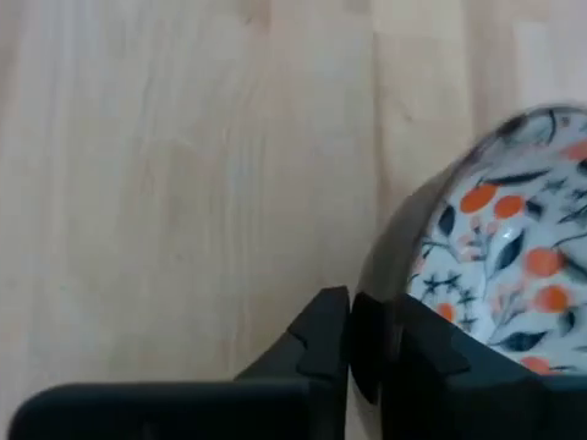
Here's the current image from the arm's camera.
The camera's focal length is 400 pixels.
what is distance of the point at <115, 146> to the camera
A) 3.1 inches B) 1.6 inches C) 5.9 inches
C

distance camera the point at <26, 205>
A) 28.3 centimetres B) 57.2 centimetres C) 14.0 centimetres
C

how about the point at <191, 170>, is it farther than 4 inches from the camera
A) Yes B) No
A

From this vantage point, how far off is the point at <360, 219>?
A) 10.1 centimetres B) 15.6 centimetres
B

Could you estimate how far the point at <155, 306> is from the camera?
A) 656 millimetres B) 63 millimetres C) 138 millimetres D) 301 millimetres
C

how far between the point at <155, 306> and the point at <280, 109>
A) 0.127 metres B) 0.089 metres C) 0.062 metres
B

